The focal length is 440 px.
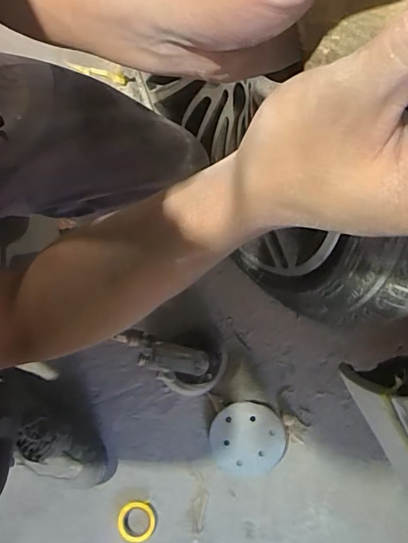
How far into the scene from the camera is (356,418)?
75.3 cm

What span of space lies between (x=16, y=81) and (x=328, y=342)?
2.037 feet

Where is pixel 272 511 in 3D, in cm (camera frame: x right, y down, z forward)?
(10.1, 36.5, 71.4)

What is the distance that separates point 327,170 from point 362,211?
1.9 cm

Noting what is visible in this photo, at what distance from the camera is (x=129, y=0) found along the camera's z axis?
0.188 m

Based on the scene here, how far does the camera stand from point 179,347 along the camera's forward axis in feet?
2.235

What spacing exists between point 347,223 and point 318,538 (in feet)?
2.326

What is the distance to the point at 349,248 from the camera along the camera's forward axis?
34.5 cm

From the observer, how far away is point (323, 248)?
16.09 inches

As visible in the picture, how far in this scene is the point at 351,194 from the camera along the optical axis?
0.519ft

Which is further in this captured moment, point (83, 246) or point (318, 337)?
point (318, 337)

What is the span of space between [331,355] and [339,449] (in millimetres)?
147

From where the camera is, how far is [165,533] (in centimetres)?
71.9

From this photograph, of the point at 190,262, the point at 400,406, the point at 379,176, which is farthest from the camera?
the point at 400,406

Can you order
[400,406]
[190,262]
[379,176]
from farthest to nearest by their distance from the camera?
1. [400,406]
2. [190,262]
3. [379,176]

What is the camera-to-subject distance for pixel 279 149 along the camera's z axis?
16.6 cm

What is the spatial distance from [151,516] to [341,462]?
1.023 ft

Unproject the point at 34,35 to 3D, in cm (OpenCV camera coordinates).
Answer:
(-12.2, -17.0, 29.8)

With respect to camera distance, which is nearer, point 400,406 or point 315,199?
point 315,199

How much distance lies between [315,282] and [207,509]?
1.575 ft

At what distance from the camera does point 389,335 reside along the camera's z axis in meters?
0.757

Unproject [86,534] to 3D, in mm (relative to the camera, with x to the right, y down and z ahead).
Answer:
(-183, 400, 686)

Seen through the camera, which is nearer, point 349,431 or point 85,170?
point 85,170
